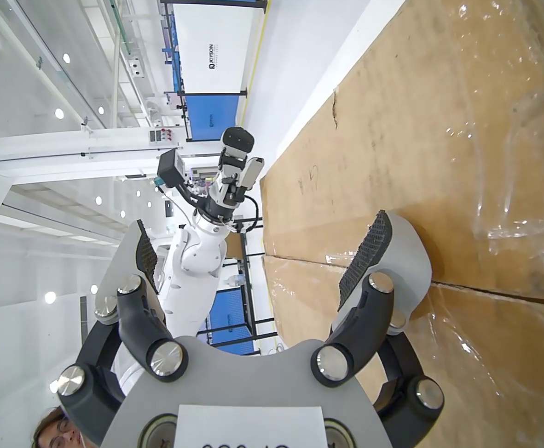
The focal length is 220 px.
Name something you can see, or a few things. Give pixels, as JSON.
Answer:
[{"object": "cardboard", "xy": [436, 127]}]

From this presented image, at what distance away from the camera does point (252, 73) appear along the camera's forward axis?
2933 mm

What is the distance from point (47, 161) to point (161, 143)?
1.652 m

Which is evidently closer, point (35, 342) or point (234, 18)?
point (234, 18)

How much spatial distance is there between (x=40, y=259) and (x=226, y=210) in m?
5.634

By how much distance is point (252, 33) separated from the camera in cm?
253.6

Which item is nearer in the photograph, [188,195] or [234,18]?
[188,195]

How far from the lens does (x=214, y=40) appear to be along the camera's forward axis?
8.154 ft

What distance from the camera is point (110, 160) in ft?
9.983

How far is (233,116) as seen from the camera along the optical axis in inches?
149.92

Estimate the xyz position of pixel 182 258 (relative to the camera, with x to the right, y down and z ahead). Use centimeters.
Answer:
(-17.8, 6.6, 42.3)

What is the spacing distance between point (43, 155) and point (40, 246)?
82.35 inches

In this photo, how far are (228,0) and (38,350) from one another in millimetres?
6299

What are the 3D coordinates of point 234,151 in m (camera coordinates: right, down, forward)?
(-0.071, -0.132, 0.390)

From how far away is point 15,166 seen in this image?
2.694m

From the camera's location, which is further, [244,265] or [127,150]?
[127,150]

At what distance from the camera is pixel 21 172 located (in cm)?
275.3

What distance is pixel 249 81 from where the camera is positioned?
3.118 meters
